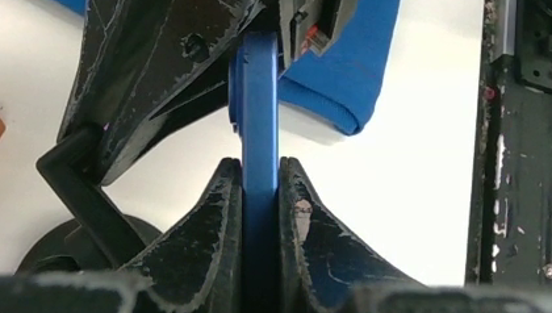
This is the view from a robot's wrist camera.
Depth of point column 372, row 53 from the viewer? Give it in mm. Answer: Point column 372, row 53 sits about 437 millimetres away.
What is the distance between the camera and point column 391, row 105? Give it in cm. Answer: 45.8 centimetres.
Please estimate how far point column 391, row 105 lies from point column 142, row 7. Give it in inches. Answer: Straight line: 12.8 inches.
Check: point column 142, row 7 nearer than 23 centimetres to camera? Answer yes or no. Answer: yes
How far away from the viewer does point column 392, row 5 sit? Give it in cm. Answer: That's 46.6 centimetres.
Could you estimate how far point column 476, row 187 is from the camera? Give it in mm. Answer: Around 461 millimetres.
